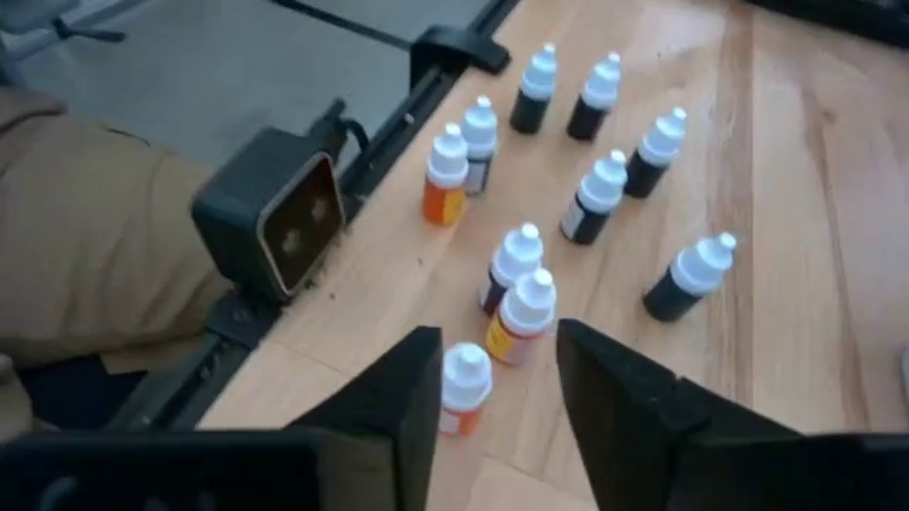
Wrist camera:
Is the small bottle at (692, 278) more than 1.2 in wide from edge to edge? (Y/N)
Answer:
N
Someone wants to drag the orange-filled bottle at (446, 165) to the small bottle at (692, 278). Do they drag it right or left in the picture?
Answer:
right
Up or down in the image: which way must the small bottle at (692, 278) move to reach the round white cap at (661, 142)?
Answer:
up
In terms of width, is the orange-filled bottle at (446, 165) smaller than 1.3 in? (Y/N)
Answer:
Y
